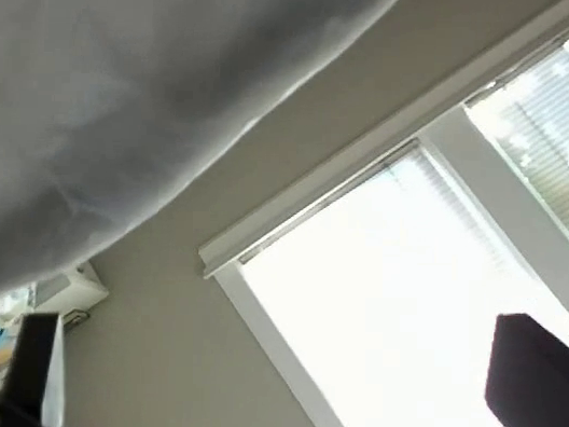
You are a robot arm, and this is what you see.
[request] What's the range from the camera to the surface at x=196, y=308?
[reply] 3.01 meters
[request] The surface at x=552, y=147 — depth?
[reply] 2.70 meters
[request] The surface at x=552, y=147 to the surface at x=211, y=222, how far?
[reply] 1.17 meters
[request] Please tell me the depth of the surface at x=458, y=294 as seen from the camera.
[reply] 2.70 meters
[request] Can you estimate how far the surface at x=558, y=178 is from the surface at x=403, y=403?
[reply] 0.86 meters
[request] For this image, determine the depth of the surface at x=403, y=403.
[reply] 2.69 meters
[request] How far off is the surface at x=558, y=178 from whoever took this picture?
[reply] 2.68 meters
